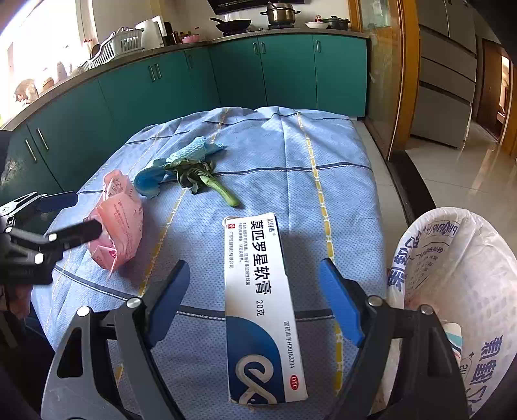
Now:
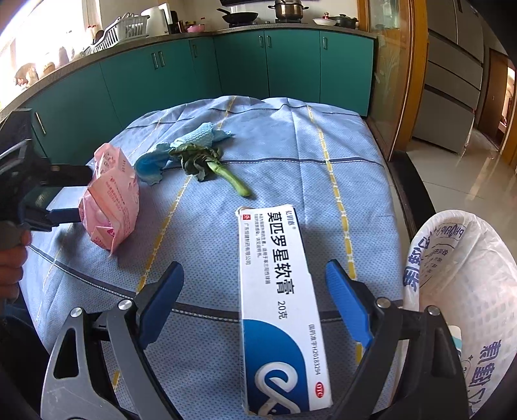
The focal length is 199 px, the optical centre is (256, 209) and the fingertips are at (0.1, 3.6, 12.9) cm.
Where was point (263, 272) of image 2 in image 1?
[244, 274]
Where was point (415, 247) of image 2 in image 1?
[401, 248]
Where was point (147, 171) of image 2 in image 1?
[146, 185]
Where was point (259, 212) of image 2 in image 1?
[243, 221]
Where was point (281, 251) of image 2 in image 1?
[261, 256]
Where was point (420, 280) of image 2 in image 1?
[413, 280]
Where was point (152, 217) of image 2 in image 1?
[151, 229]
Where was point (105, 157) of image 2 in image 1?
[113, 182]
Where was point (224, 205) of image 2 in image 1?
[215, 215]
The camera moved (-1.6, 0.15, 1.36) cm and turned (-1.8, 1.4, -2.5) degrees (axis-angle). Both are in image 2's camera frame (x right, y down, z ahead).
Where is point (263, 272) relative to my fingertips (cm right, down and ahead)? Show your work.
Same point in image 1: (244, 274)
Lens distortion: small
Without the rotation = (244, 274) rotated by (1.8, -1.4, 2.5) degrees = (237, 267)
Shift in x = 237 − 263 = -26 px
Pixels from centre = 237 − 256 = -19 px
Depth = (focal length × move right − pixels from centre × move ahead) ÷ shift = (199 × (-1.6) − (-19) × 1.36) ÷ (-26) = (-318.4 − (-25.84)) ÷ (-26) = -292.56 ÷ (-26) = 11.3 cm
Right of the camera = (x − centre x) × depth ÷ focal length = (263 − 256) × 11.3 ÷ 199 = 0.4 cm
Down from the camera = (y − centre y) × depth ÷ focal length = (272 − 209) × 11.3 ÷ 199 = 3.6 cm
Offset = (right, down, depth) − fingertips = (0.4, 3.6, 11.3) − (0.1, 3.6, 12.9) = (0.3, 0.0, -1.6) cm
Would closing now pinch that exact spot? yes
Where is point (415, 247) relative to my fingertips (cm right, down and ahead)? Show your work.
Same point in image 1: (401, 248)
Lens distortion: too large to triangulate
Depth ≈ 13.7 cm
Right of the camera ≈ 14.5 cm
Down from the camera ≈ 3.5 cm
Offset = (right, down, depth) − fingertips = (14.5, 3.5, 13.7) − (0.1, 3.6, 12.9) = (14.4, -0.1, 0.8) cm
Would closing now pinch that exact spot? no
